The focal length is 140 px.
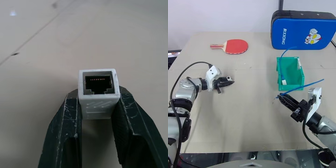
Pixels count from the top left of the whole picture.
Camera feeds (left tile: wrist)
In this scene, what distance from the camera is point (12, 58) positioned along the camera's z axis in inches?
5.20

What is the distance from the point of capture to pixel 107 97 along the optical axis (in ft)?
0.233

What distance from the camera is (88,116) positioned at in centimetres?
8.7

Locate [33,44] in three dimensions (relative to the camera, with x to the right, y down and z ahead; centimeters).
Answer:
(-5.3, -4.2, 14.4)

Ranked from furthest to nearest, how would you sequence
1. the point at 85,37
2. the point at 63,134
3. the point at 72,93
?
1. the point at 85,37
2. the point at 72,93
3. the point at 63,134

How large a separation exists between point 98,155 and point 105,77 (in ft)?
0.149

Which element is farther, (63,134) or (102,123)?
(102,123)

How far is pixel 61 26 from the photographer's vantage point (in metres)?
0.162

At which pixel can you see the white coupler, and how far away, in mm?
(98, 89), 80 mm

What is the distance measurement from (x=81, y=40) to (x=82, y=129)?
0.095m

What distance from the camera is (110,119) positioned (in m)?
0.093

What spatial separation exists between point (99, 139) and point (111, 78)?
0.039 meters

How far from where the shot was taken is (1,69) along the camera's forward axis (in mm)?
126

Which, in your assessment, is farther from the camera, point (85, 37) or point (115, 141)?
point (85, 37)

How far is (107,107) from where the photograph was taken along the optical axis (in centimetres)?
7.9

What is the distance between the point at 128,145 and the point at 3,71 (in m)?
0.118

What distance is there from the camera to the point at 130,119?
0.062 meters

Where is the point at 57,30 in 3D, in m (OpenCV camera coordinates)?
(-0.030, -0.061, 0.157)
